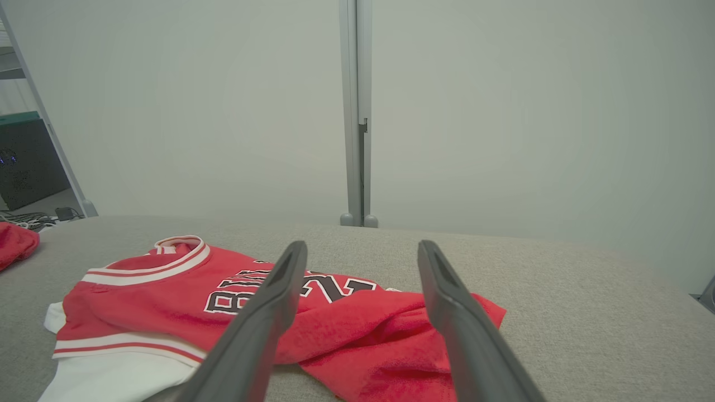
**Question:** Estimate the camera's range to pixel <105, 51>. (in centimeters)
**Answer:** Around 71.8 centimeters.

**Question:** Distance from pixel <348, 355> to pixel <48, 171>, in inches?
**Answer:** ~83.6 inches

